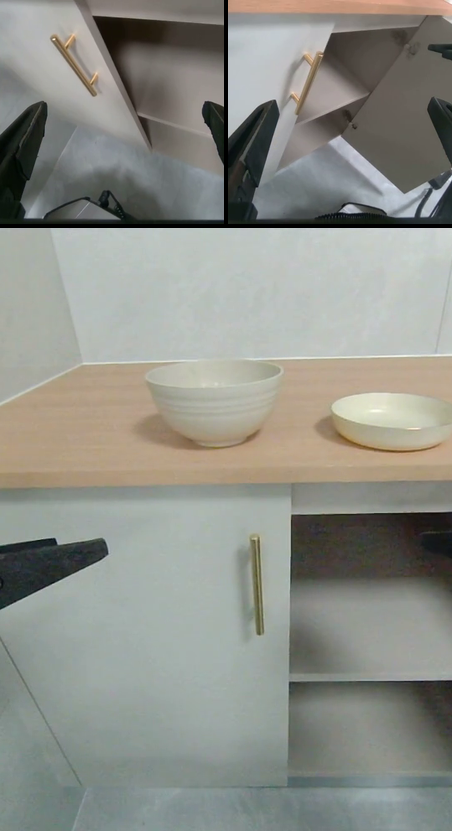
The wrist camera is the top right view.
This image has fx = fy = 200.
* **measured depth of the point at <271, 163>:** 61.1 centimeters
* **the vertical brass handle at pixel <306, 84> z-depth:** 34.3 centimeters
* **depth of the point at <420, 26>:** 57.0 centimeters
* **real distance the point at <329, 153> to the vertical brass handle at pixel <306, 84>:** 71.9 centimeters
* **the point at <436, 164> range from camera:** 72.2 centimeters
* **viewer distance to the point at <406, 139>:** 75.4 centimeters
* **depth gap the point at <329, 153> vs the point at <383, 83>:** 30.2 centimeters
* **the point at <346, 95> camera range:** 71.2 centimeters
